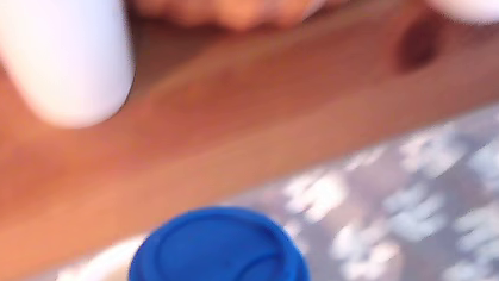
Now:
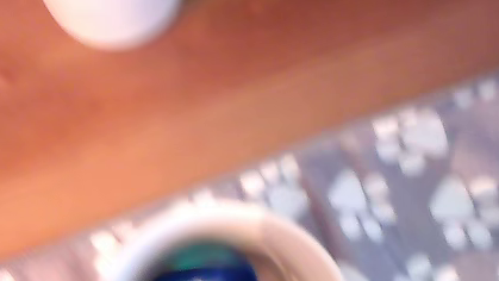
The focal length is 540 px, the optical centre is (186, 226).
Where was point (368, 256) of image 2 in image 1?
out of view
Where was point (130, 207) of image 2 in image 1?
[89, 250]
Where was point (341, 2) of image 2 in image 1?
[256, 92]
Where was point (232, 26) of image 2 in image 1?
[172, 109]
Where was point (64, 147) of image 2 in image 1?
[35, 202]
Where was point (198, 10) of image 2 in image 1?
[145, 96]
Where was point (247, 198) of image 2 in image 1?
hidden
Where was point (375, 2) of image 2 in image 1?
[283, 92]
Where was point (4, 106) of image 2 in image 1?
out of view
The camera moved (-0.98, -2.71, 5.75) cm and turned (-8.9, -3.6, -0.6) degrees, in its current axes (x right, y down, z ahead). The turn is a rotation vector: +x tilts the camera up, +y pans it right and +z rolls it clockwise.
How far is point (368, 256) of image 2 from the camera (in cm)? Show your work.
Match in image 1: out of view, so can't triangulate
Depth by eye ≈ 25.8 cm
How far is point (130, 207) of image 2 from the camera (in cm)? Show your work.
Match in image 1: (89, 250)
Lens distortion: small
Corrected for the turn = (89, 250) rotated by (8.9, 3.6, 0.6) degrees = (124, 165)
Disparity in y = 165 - 207 = -42 px
Pixels from centre = 165 - 226 = -61 px
Depth = (focal length · move down - pixels from centre · move ahead) / disparity = (540 · (-2.71) - (-61) · 5.75) / (-42) = (-1463.4 - (-350.75)) / (-42) = -1112.65 / (-42) = 26.5 cm
